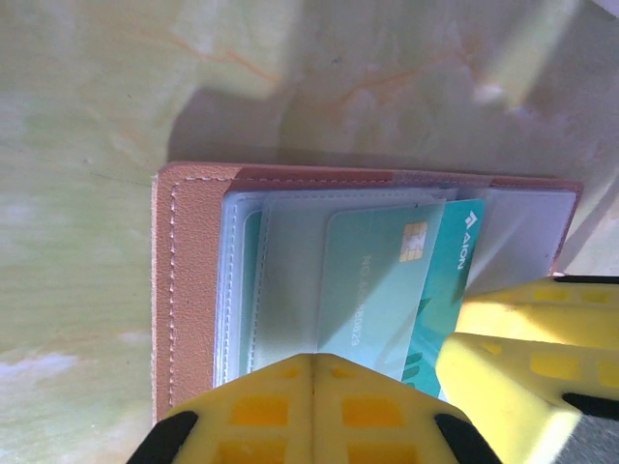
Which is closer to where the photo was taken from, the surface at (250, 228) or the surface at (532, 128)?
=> the surface at (250, 228)
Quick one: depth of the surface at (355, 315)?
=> 10.4cm
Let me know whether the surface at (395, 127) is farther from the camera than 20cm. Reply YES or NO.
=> NO
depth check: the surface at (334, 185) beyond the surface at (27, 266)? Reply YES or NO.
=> YES
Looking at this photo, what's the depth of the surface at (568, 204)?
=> 15.5cm
